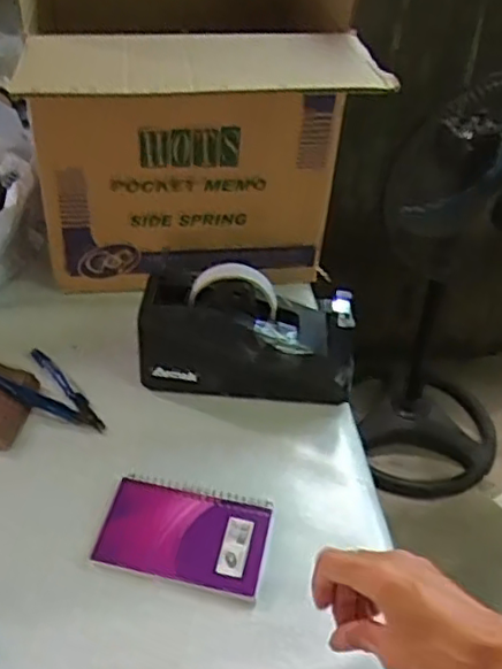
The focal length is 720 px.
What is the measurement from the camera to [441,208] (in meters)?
1.320

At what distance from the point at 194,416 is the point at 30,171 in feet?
1.126

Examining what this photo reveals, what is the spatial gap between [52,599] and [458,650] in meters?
0.286

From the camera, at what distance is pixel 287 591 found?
1.819 ft

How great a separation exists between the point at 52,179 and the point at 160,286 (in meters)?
0.166

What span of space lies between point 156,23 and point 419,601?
0.823m

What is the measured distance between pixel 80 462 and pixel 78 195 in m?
0.277

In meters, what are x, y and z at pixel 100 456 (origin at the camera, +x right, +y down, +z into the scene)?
(-0.133, 0.108, 0.640)

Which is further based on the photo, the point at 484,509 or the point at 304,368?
the point at 484,509

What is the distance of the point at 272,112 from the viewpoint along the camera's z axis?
0.687 meters

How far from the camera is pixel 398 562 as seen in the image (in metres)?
0.457

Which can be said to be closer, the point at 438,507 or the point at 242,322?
the point at 242,322

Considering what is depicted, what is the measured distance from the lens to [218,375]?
0.684m

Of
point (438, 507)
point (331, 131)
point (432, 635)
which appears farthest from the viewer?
point (438, 507)

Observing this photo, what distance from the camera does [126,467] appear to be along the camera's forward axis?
63.2cm

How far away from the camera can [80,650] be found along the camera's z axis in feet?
1.666

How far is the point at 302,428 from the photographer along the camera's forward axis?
690mm

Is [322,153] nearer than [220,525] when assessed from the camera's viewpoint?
No

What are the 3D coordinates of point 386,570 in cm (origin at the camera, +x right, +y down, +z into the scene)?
(8.1, 14.2, 45.0)

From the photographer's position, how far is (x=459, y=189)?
4.219 feet

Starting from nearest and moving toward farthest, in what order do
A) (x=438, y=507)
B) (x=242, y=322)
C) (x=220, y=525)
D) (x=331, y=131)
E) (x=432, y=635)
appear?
(x=432, y=635), (x=220, y=525), (x=242, y=322), (x=331, y=131), (x=438, y=507)

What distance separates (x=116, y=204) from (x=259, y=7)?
334 mm

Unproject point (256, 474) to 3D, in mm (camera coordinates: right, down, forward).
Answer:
(4, 120, 629)
